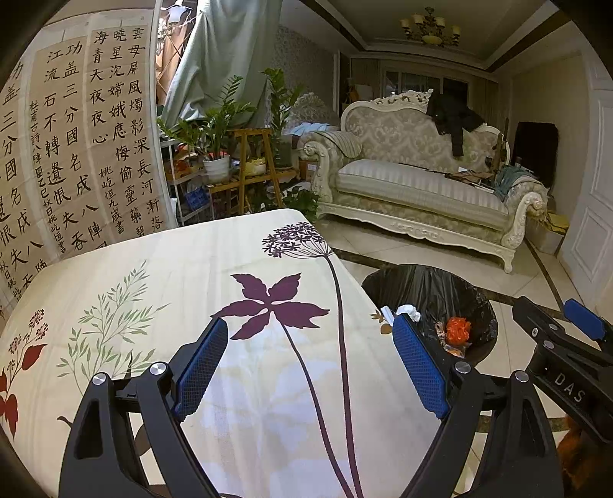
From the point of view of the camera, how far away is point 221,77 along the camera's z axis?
1140mm

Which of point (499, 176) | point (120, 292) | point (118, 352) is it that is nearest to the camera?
point (118, 352)

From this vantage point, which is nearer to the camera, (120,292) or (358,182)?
(120,292)

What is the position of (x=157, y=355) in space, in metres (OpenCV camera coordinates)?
(-0.169, 0.109, 0.205)

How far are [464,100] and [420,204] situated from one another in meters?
4.78

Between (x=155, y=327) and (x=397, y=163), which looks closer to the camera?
(x=155, y=327)

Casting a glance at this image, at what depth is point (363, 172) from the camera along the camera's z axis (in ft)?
4.93

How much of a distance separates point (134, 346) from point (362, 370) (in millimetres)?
261

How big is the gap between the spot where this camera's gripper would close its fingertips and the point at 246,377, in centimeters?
12.0

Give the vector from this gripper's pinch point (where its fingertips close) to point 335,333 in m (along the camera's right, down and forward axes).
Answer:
(0.028, 0.047, 0.112)

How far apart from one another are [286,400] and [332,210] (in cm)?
163.7

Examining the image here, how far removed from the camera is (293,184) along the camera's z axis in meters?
2.69

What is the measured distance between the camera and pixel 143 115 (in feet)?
2.27

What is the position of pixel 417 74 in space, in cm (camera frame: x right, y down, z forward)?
(250.7, -428.0, 379.6)

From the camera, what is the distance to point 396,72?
396.9 cm

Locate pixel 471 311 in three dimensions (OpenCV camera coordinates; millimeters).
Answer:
(333, 111, 390)

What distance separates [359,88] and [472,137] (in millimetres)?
3746

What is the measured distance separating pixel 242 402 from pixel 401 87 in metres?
6.14

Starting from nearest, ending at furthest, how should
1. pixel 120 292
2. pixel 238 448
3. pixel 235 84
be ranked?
pixel 238 448
pixel 120 292
pixel 235 84

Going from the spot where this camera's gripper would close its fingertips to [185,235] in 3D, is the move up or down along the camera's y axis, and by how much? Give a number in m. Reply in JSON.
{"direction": "up", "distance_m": 0.081}

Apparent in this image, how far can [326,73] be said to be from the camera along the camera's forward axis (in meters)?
3.51

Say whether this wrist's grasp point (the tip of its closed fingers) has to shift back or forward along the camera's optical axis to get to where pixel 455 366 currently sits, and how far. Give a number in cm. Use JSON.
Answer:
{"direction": "back", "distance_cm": 6.2}

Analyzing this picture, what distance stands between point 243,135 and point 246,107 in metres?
0.27

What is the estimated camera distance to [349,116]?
1984 millimetres

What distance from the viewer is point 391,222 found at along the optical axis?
1581 millimetres

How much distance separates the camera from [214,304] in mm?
278

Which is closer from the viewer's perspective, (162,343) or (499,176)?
(162,343)
